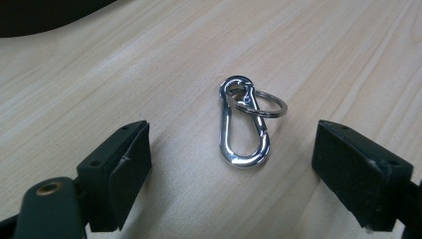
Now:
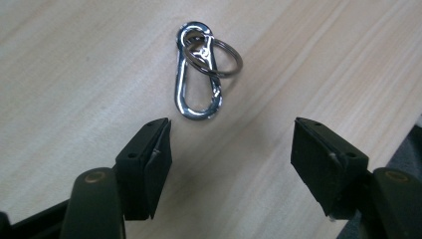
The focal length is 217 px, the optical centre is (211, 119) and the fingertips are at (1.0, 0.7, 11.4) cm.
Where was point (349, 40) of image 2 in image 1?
[399, 82]
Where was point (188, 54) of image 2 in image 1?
[231, 101]
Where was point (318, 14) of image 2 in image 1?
[355, 62]
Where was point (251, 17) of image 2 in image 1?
[288, 70]
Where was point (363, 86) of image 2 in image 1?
out of view
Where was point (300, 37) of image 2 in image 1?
[341, 83]
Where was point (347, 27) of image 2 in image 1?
[391, 71]
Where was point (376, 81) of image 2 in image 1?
out of view
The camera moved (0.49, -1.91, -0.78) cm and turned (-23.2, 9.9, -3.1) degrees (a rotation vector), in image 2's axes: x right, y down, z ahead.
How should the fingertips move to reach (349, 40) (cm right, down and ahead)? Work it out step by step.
Match in image 1: (399, 82)
Lens distortion: small
With the camera's turn undone = (399, 82) rotated by (23.2, -9.9, 3.1) degrees = (366, 2)
Parallax in y = 2 − 40 = -38 px
Pixels from centre = 2 − 119 = -117 px
Depth = (focal length × move down − pixels from centre × move ahead) ÷ parallax = (217 × (-1.91) − (-117) × (-0.78)) ÷ (-38) = (-414.47 − 91.26) ÷ (-38) = -505.73 ÷ (-38) = 13.3 cm
Right of the camera ≈ 8.6 cm
Down from the camera ≈ -4.9 cm
Offset = (right, down, depth) − fingertips = (8.6, -4.9, 13.3) − (1.0, 0.7, 11.4) = (7.6, -5.6, 1.9) cm
Between the fingers? no
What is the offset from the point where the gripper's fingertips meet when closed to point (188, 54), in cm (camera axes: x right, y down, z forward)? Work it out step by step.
Match in image 1: (231, 101)
Lens distortion: small
With the camera's turn undone = (231, 101) rotated by (23.2, -9.9, 3.1) degrees = (197, 4)
Parallax in y = 4 − 54 = -50 px
Pixels from centre = 4 − 119 = -115 px
Depth = (focal length × move down − pixels from centre × move ahead) ÷ parallax = (217 × (-1.91) − (-115) × (-0.78)) ÷ (-50) = (-414.47 − 89.7) ÷ (-50) = -504.17 ÷ (-50) = 10.1 cm
Right of the camera = (x − centre x) × depth ÷ focal length = (188 − 211) × 10.1 ÷ 217 = -1.1 cm
Down from the camera = (y − centre y) × depth ÷ focal length = (54 − 119) × 10.1 ÷ 217 = -3.0 cm
Offset = (right, down, depth) − fingertips = (-1.1, -3.0, 10.1) − (1.0, 0.7, 11.4) = (-2.1, -3.7, -1.3) cm
Between the fingers? no
